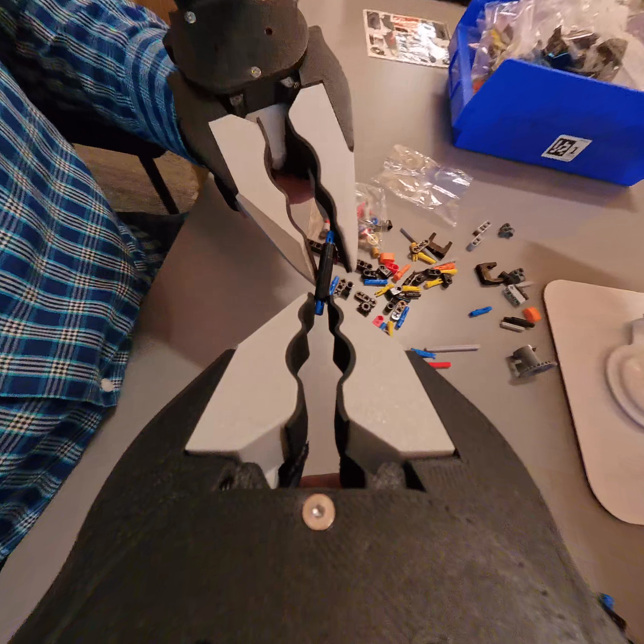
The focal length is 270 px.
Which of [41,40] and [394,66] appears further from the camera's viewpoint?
[394,66]

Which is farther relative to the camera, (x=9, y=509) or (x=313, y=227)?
(x=313, y=227)

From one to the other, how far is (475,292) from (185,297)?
0.293 meters

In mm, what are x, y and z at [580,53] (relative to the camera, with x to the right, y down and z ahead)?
(274, -284, 290)

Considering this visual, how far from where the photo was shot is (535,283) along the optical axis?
30.6 cm

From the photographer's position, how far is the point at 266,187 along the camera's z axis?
0.481ft

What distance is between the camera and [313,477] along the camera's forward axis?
8.17 inches

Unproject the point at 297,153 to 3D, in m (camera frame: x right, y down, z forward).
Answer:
(-0.015, -0.101, 0.164)

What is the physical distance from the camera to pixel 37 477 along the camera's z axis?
17.2 centimetres

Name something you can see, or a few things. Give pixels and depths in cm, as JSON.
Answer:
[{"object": "blue bin", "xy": [546, 114], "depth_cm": 32.2}, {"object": "plaid sleeve", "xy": [66, 244], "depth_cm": 17.5}]

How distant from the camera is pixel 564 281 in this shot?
1.006 feet

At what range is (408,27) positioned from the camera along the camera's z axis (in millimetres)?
493

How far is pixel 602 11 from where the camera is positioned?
0.306 meters

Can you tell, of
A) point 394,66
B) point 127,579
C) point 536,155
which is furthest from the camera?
point 394,66

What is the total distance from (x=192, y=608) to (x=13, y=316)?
7.05 inches

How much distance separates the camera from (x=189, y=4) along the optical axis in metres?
0.142

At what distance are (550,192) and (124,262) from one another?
0.500 metres
